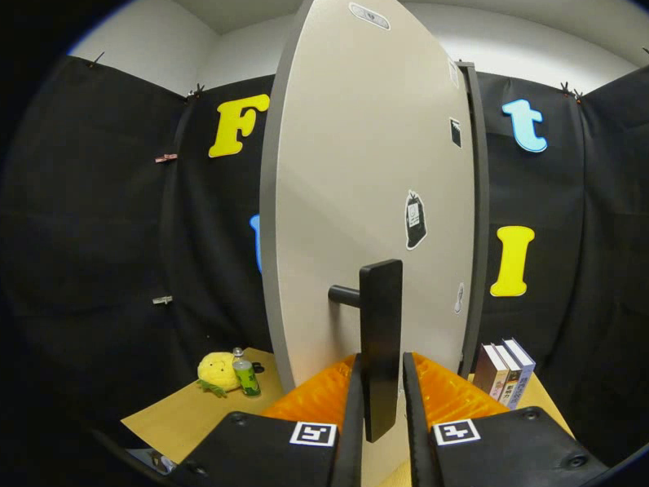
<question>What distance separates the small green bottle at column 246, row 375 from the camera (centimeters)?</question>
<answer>Maybe 62.4 cm.</answer>
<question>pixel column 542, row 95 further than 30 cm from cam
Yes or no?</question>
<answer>yes</answer>
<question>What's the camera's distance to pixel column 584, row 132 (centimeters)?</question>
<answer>Around 57.7 cm.</answer>
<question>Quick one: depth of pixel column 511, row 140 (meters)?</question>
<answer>Roughly 0.706 m.</answer>
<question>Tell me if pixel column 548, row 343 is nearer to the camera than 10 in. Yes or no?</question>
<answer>no</answer>
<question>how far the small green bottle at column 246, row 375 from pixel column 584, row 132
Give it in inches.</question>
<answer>Around 60.0 in, point to point.</answer>
